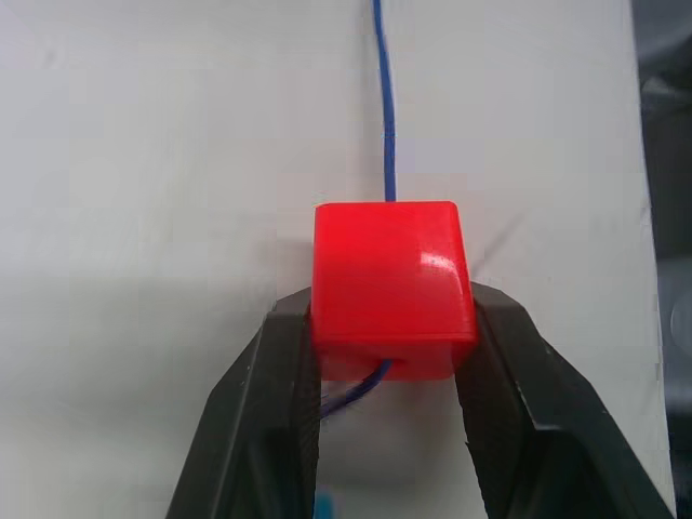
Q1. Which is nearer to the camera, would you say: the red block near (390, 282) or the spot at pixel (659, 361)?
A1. The red block near (390, 282)

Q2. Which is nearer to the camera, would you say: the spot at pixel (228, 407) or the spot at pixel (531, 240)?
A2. The spot at pixel (228, 407)

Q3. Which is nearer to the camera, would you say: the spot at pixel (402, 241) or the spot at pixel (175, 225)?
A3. The spot at pixel (402, 241)

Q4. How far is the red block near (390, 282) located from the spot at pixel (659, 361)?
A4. 7.5 centimeters

